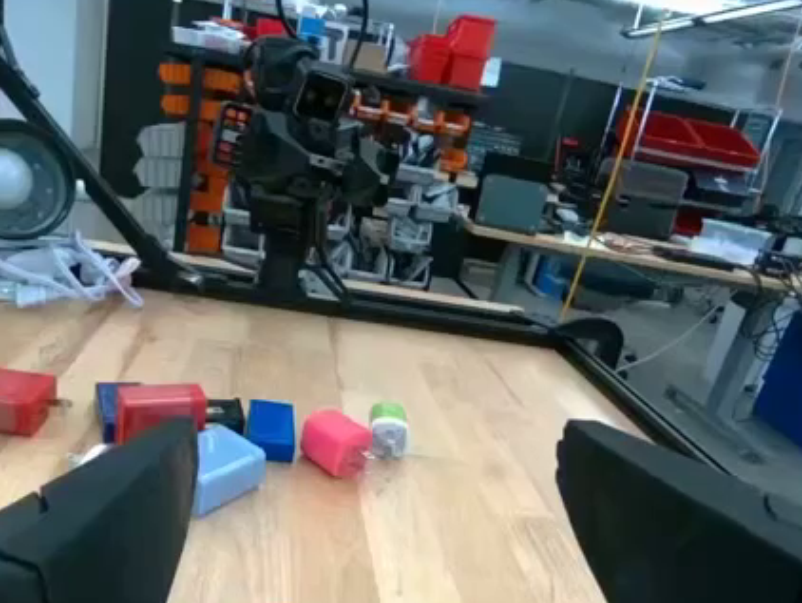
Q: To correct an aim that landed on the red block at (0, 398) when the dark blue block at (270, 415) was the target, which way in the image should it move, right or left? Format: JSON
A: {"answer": "right"}
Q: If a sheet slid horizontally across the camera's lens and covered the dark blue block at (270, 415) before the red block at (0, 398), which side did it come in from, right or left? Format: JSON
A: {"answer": "right"}
